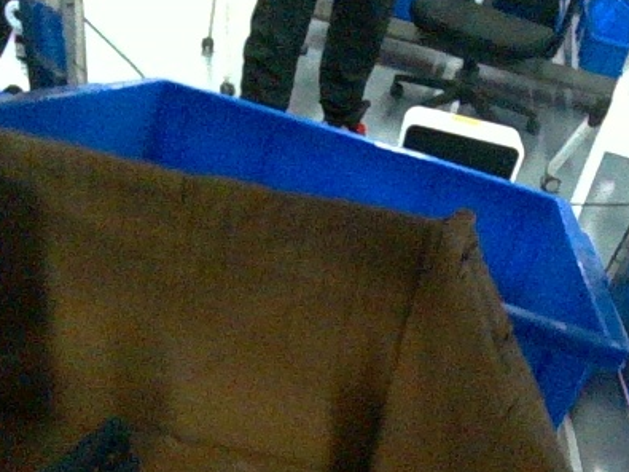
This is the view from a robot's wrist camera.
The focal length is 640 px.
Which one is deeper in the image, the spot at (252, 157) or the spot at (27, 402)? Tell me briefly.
My answer is the spot at (252, 157).
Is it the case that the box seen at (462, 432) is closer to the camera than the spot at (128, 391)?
yep
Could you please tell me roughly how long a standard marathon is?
A standard marathon is about 42.2 kilometres long.
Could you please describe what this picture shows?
An open brown cardboard box is in front of a large blue plastic bin, with a person's dark-trousered legs and a wheeled office chair in the background.
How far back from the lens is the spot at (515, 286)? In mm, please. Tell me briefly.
Its depth is about 693 millimeters.
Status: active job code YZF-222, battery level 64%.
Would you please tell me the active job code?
The active job code is YZF-222.
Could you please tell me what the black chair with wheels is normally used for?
Sitting at a desk.
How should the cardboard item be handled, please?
Gently, supporting it and keeping it dry.
